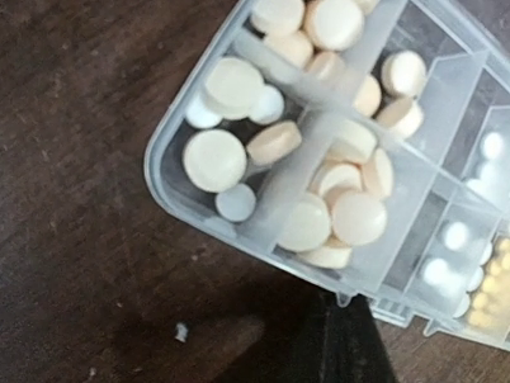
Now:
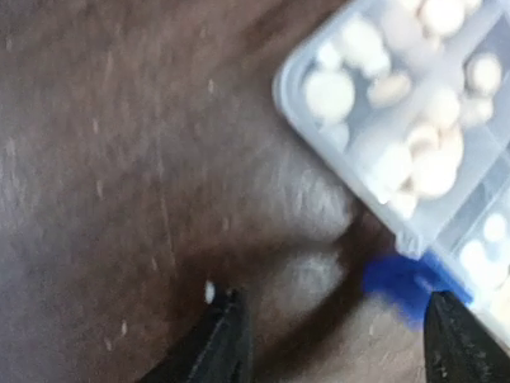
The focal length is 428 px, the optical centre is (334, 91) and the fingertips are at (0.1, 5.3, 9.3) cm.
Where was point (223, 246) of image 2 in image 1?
[194, 281]
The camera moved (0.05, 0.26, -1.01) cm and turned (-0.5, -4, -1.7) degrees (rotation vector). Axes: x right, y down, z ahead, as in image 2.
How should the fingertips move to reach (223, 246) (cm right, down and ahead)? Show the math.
In image 1: (194, 281)
Lens distortion: too large to triangulate
Depth ≈ 9.5 cm
Right of the camera ≈ -2.6 cm
Down from the camera ≈ 3.7 cm
From the fingertips = (right, down, depth) - fingertips = (-2.6, 3.7, 9.5) - (0.1, 5.3, 9.3) = (-2.7, -1.6, 0.2) cm
Between the fingers? maybe
